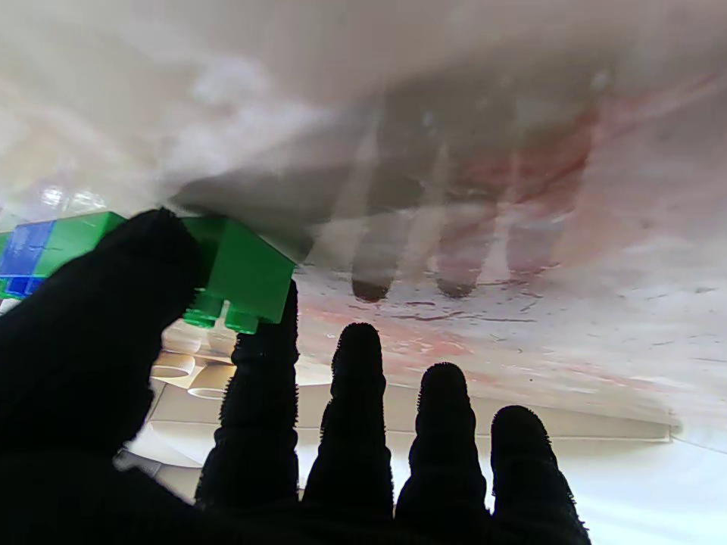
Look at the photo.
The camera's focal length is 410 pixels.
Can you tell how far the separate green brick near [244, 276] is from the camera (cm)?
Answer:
10.6
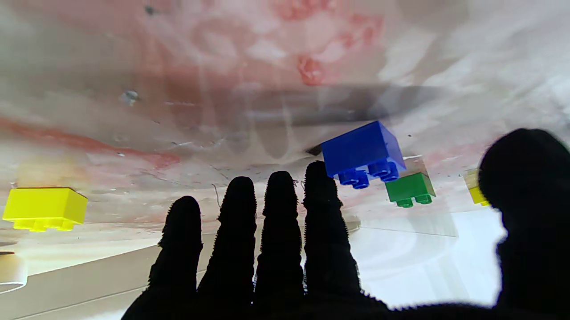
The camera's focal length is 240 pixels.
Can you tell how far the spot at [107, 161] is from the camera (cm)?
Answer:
12.9
